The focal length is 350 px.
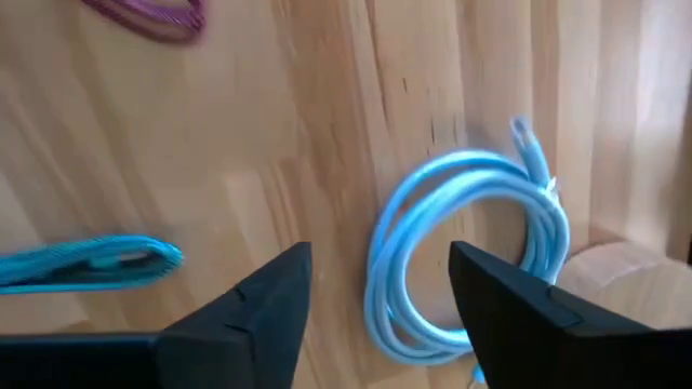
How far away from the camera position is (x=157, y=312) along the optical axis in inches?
7.47

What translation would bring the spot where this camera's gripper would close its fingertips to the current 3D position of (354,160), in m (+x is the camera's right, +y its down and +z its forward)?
(-0.010, -0.037, 0.081)

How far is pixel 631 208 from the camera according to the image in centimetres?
25.2

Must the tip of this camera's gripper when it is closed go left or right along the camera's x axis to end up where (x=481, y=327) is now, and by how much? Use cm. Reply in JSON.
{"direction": "right", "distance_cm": 2.1}

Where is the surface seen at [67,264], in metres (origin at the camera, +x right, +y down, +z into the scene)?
(-0.131, 0.032, 0.159)

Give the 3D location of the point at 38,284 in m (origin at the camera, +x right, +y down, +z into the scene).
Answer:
(-0.146, 0.041, 0.160)

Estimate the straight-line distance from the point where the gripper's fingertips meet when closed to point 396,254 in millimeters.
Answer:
85

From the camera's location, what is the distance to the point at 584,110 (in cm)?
21.6

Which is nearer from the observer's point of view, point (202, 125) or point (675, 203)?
point (202, 125)

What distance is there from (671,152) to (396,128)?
0.21 m

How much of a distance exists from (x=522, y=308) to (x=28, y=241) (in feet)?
0.69

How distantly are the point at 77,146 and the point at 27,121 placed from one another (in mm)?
20

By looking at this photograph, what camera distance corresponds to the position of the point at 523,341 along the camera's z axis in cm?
6.8

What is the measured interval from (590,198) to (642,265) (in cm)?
5.2

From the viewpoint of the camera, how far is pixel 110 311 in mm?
183

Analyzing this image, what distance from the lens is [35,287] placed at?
160 millimetres

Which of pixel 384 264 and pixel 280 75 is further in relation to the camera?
pixel 384 264

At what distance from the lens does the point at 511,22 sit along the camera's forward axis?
187 millimetres

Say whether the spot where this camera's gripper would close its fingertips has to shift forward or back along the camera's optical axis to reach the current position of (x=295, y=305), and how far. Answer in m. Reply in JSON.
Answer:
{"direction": "back", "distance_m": 0.024}

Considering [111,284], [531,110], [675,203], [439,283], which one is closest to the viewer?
[111,284]

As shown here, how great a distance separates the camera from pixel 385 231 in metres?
0.20

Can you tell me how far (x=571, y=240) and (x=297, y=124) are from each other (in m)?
0.21

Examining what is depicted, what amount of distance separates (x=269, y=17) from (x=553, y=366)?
16.5 centimetres

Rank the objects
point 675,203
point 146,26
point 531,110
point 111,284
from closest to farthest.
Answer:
point 146,26 → point 111,284 → point 531,110 → point 675,203

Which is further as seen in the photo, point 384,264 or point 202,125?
point 384,264

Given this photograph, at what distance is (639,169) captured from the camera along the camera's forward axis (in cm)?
24.2

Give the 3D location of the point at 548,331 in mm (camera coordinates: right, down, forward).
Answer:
(34, 24, 61)
